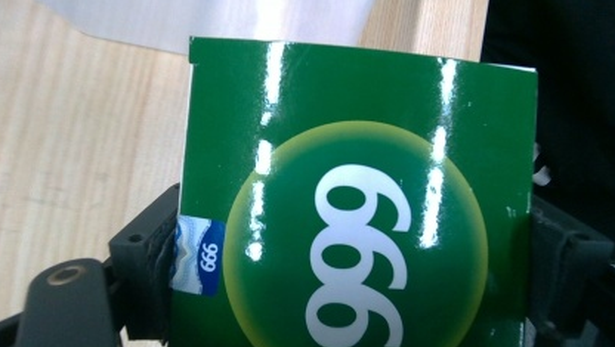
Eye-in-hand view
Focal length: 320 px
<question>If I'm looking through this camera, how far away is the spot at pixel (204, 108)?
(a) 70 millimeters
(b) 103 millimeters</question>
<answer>(a) 70 millimeters</answer>
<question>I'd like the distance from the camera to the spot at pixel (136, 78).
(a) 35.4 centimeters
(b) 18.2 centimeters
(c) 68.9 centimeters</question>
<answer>(b) 18.2 centimeters</answer>
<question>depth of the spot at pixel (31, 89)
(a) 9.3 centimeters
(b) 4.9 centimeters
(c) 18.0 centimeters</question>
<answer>(c) 18.0 centimeters</answer>
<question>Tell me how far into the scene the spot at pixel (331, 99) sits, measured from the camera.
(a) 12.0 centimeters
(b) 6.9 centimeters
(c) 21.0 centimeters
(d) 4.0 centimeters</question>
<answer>(b) 6.9 centimeters</answer>
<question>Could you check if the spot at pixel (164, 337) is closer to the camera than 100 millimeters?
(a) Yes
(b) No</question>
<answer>(a) Yes</answer>
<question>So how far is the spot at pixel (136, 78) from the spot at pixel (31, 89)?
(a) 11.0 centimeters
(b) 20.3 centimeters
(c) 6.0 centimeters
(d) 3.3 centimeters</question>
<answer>(c) 6.0 centimeters</answer>
